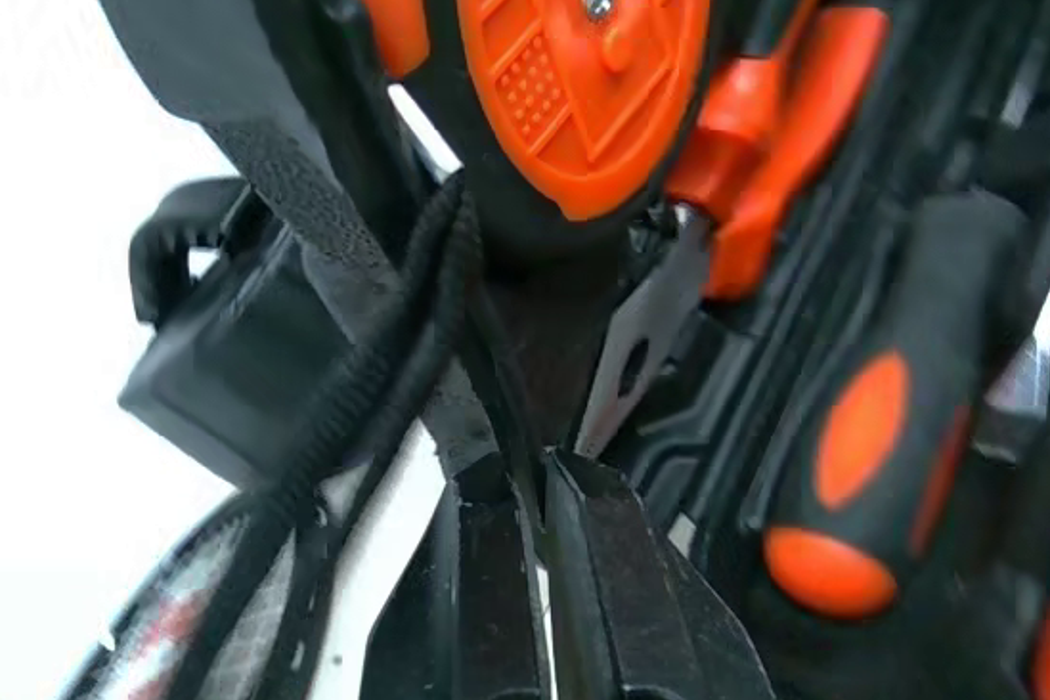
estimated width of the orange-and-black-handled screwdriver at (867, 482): 2.2 centimetres
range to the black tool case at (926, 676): 10.5 centimetres
